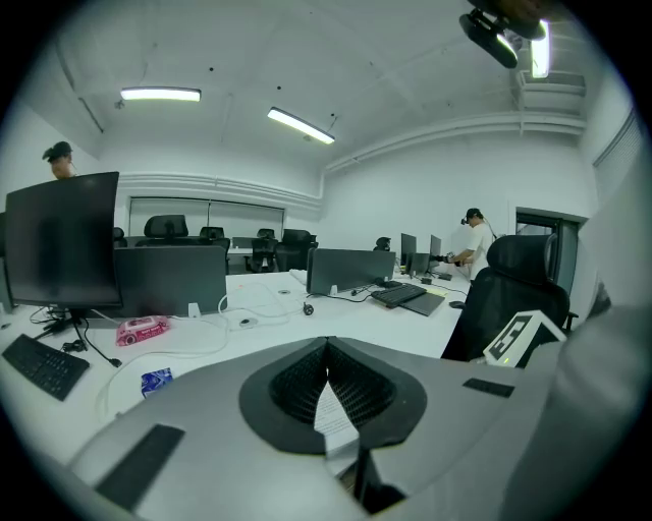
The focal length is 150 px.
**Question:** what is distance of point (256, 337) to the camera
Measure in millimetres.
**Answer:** about 412 mm

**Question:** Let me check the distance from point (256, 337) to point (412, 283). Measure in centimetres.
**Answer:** about 122.4 cm

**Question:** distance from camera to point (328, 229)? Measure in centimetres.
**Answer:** about 379.7 cm

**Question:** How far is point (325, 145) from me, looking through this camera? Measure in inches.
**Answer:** about 116.9 in

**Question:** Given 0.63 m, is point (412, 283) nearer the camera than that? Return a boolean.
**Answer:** false

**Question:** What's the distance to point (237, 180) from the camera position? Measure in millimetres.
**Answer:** about 2421 mm

